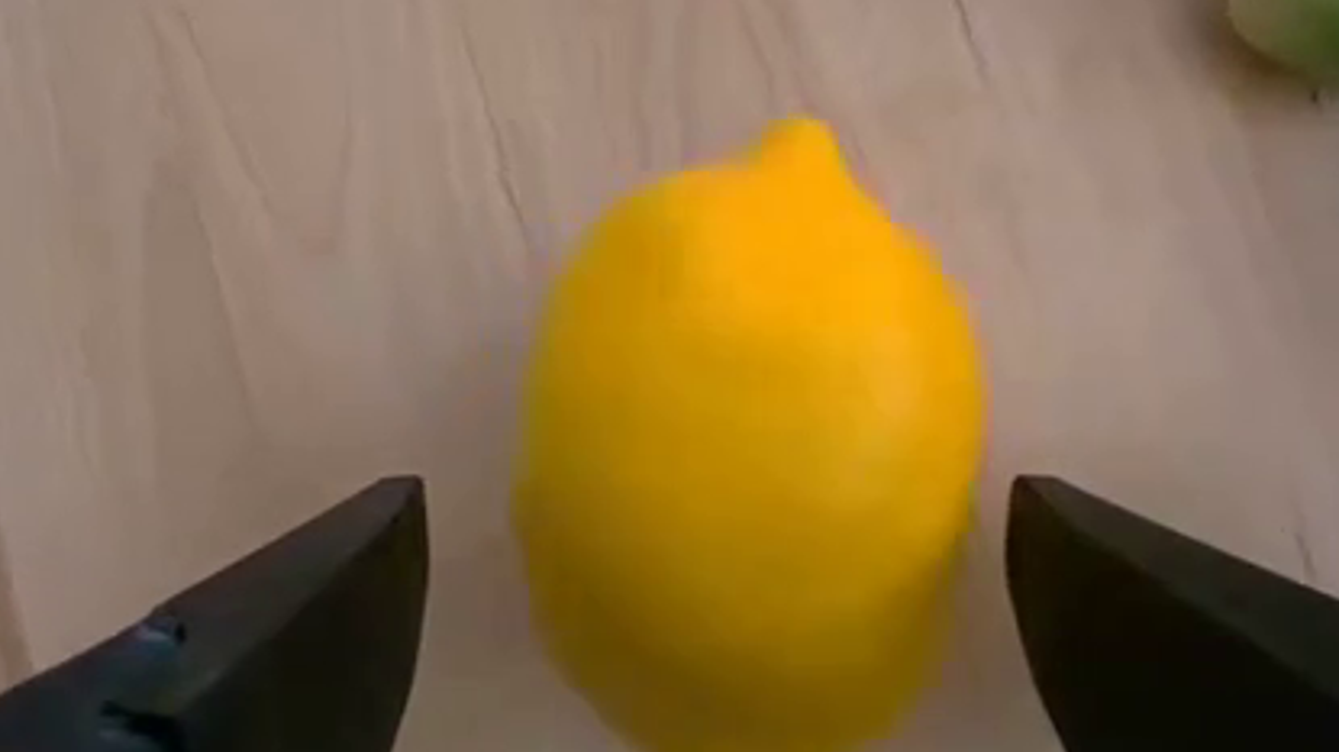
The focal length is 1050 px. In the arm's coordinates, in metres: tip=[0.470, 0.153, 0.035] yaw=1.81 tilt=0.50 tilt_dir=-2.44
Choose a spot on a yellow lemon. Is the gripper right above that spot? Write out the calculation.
Yellow lemon: pixel (750, 450)
Spot straight below the gripper: (731, 520)
Offset right in the image ≈ 0.004 m
Offset up in the image ≈ 0.007 m
Image right, in the arm's axes = (cos(yaw), sin(yaw)) = (cos(1.81), sin(1.81)) = (-0.237, 0.972)
Image up, in the arm's axes = (-sin(yaw), cos(yaw)) = (-0.972, -0.237)
Move = offset right × image right + offset up × image up = 0.004 × (-0.237, 0.972) + 0.007 × (-0.972, -0.237) = (-0.008, 0.002) m
Target = tip + move = (0.470, 0.153) + (-0.008, 0.002) = (0.462, 0.155) m
Length of the move = √((-0.008)² + 0.002²) = 0.008 m
Lined up (within 0.02 m)? 0.008 < 0.02, so yes
